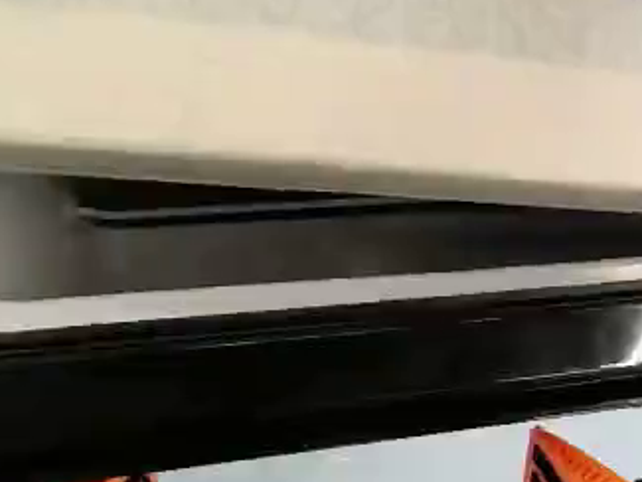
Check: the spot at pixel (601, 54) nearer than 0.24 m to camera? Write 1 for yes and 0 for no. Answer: 1
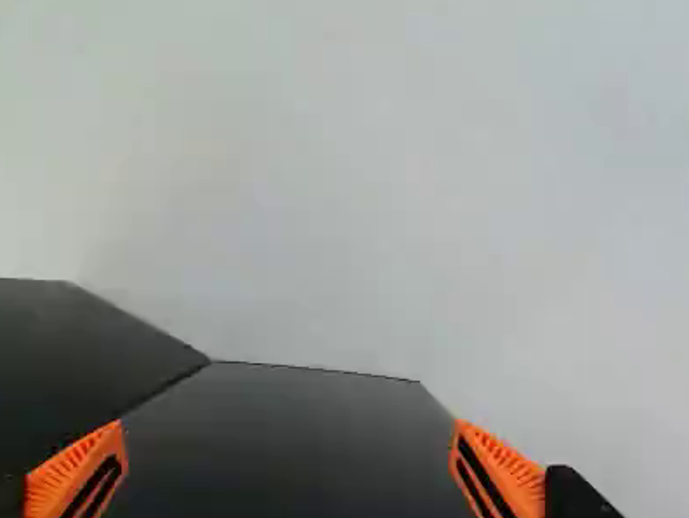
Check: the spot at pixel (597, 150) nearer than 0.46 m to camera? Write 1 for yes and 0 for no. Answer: 0
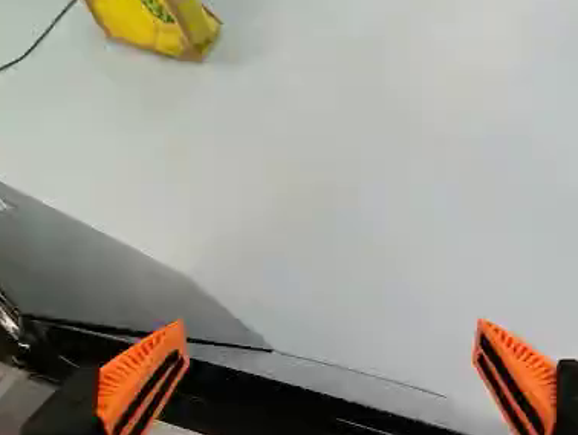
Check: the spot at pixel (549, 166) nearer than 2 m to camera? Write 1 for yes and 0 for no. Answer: 1
